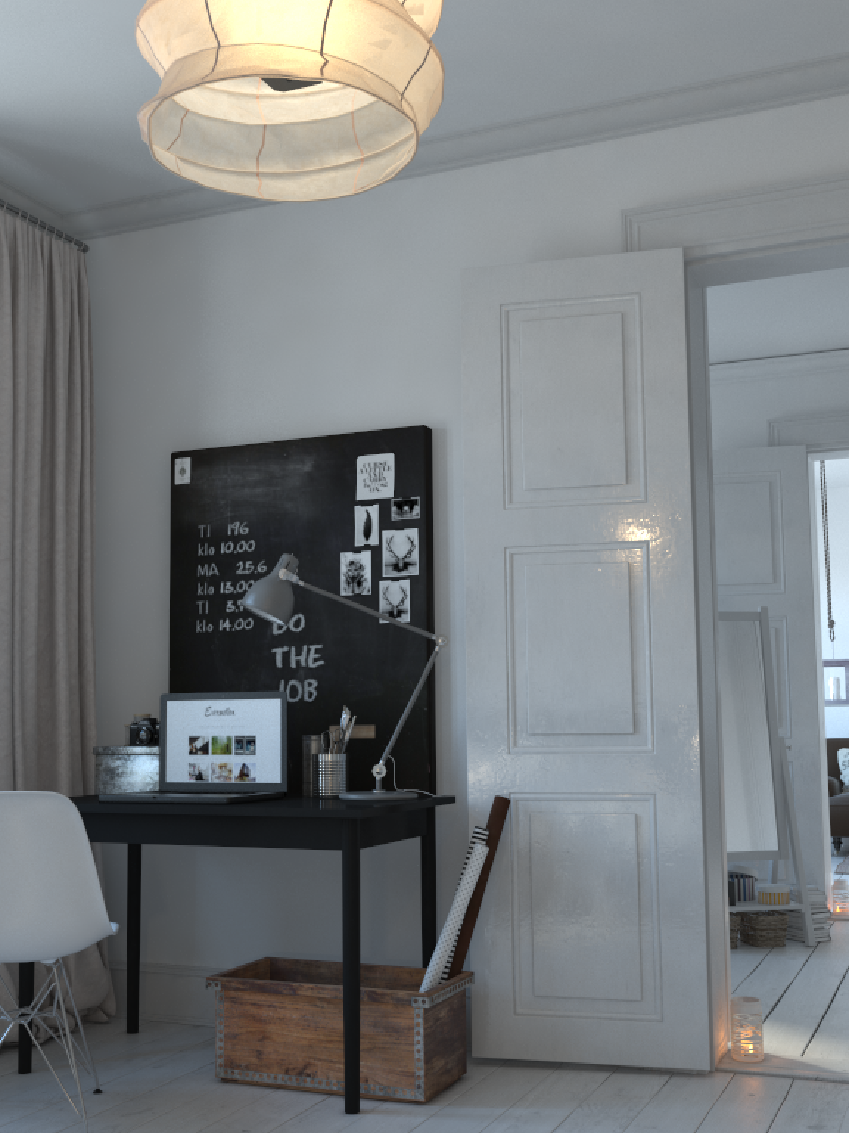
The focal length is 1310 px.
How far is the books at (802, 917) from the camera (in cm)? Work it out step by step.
Endpoints: (785, 915), (833, 914)
True size ≈ 21.3 cm
Apparent size = √((833 − 785)² + (915 − 914)²) = 48 px
Distance from the camera = focal length × true size / apparent size = 1310 × 21.3 / 48 = 581.3 cm
